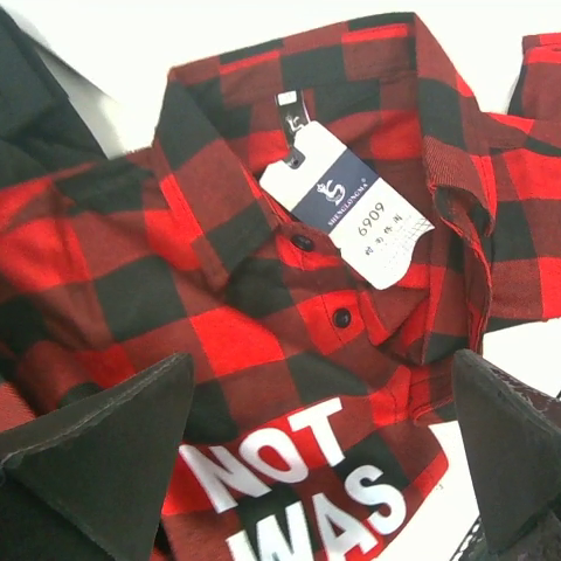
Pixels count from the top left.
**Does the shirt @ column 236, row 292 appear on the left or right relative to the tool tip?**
Left

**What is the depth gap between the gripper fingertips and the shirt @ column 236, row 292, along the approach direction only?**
8.6 cm

